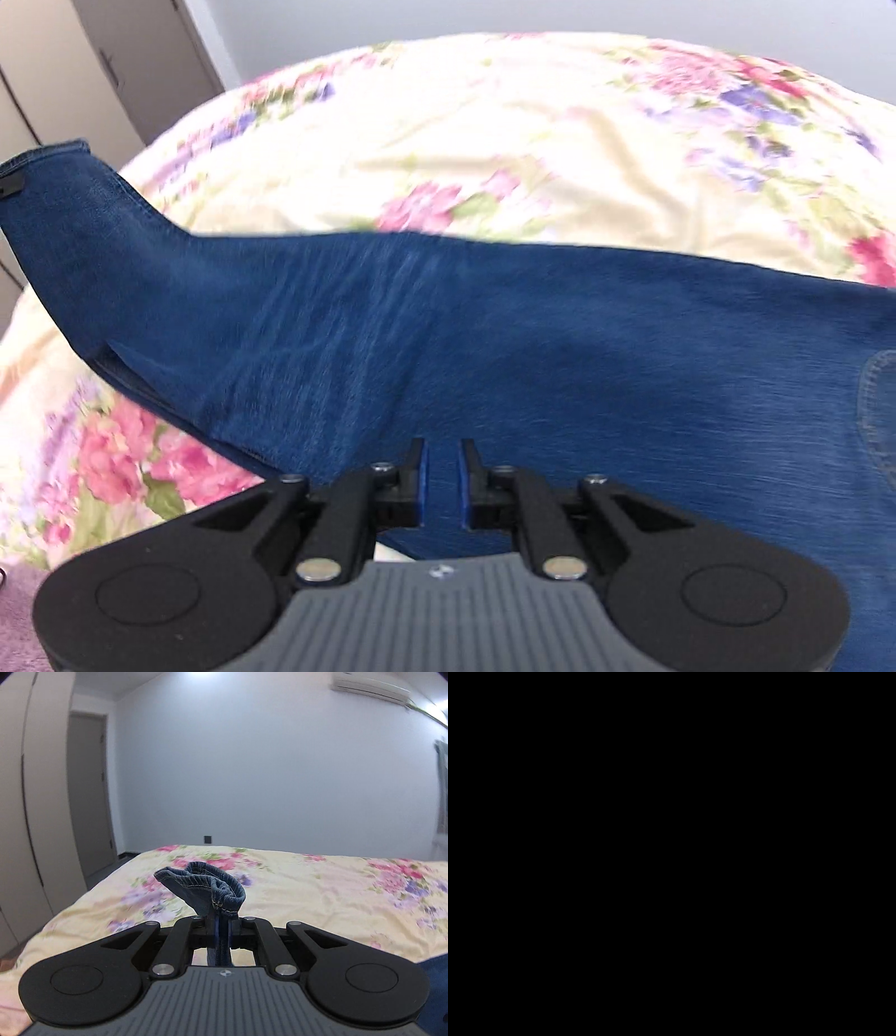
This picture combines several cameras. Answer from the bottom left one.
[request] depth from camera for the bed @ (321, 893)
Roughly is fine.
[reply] The bed @ (321, 893) is at a depth of 2 feet.
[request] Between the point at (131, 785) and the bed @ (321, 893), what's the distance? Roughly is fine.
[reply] The point at (131, 785) and the bed @ (321, 893) sit about 8 feet from each other.
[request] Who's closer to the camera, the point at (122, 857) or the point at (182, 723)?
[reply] Looking at the point at (122, 857) and the point at (182, 723), what sits nearer the lens is the point at (182, 723).
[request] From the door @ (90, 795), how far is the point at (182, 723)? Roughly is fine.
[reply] The estimated distance from the point at (182, 723) to the door @ (90, 795) is 4 feet.
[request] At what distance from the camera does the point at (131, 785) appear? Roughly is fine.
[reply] In camera coordinates, the point at (131, 785) has a depth of 8 feet.
